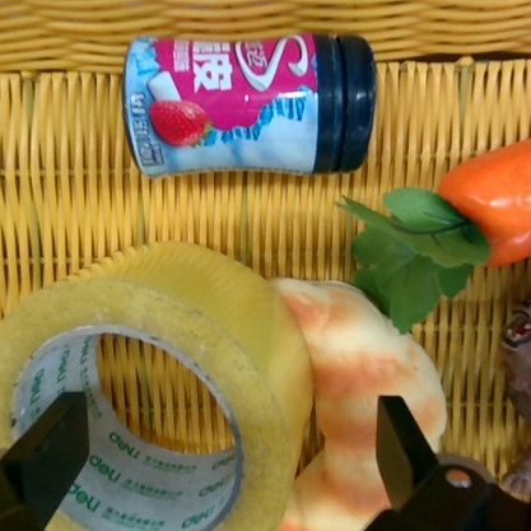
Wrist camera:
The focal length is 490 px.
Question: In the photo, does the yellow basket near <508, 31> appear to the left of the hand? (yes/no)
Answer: No

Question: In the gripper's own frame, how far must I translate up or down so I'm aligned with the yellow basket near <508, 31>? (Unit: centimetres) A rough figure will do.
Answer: Up 13 cm

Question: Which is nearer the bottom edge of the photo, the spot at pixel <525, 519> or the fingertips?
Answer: The spot at pixel <525, 519>

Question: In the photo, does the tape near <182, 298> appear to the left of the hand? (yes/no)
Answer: Yes

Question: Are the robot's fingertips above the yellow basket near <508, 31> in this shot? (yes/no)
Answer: No

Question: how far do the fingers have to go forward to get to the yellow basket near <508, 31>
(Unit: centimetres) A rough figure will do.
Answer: Roughly 3 cm

